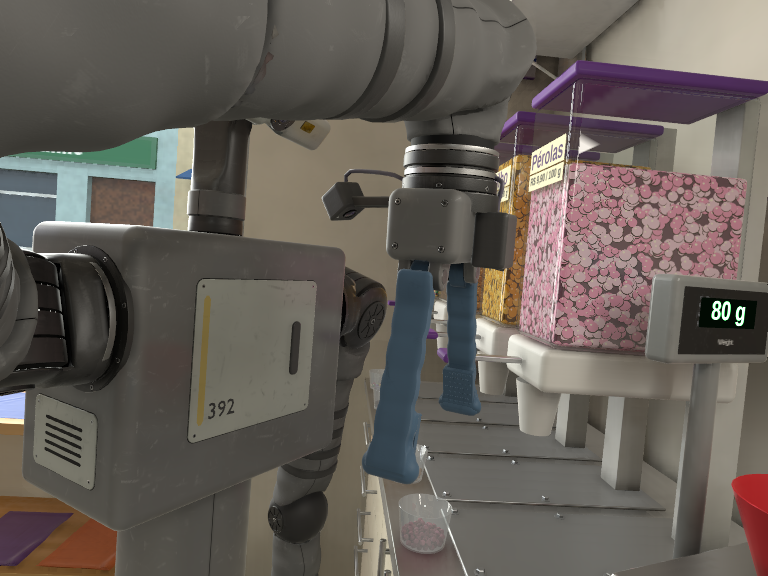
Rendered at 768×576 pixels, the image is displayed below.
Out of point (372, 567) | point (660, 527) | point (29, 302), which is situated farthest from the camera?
point (372, 567)

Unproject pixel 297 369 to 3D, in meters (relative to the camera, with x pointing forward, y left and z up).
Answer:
(0.635, 0.104, -0.098)

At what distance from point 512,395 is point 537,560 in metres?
0.998

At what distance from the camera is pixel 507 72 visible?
0.315 metres

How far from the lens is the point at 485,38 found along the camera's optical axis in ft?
0.975

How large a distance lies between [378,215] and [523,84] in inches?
28.39

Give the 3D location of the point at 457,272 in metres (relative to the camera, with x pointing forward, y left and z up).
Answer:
(0.393, -0.054, 0.011)

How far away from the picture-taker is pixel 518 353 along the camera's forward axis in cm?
79.9

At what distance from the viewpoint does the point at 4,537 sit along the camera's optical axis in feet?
5.193

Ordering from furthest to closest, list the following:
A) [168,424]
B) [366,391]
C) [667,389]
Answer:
[366,391] > [667,389] > [168,424]

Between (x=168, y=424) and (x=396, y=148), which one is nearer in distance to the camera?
(x=168, y=424)

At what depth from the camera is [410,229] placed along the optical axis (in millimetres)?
321

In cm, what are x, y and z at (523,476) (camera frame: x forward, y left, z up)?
(105.5, -27.7, -37.5)

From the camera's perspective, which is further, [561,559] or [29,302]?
[561,559]

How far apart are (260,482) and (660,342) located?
1.702 meters

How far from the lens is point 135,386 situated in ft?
1.509

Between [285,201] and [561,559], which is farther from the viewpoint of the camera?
[285,201]

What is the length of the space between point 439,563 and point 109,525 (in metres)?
0.449

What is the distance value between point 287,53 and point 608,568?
81.7 cm

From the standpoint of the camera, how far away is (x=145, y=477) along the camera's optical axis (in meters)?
0.476

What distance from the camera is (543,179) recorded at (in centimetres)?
77.5

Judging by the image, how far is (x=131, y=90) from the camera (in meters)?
0.134

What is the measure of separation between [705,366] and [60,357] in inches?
26.17
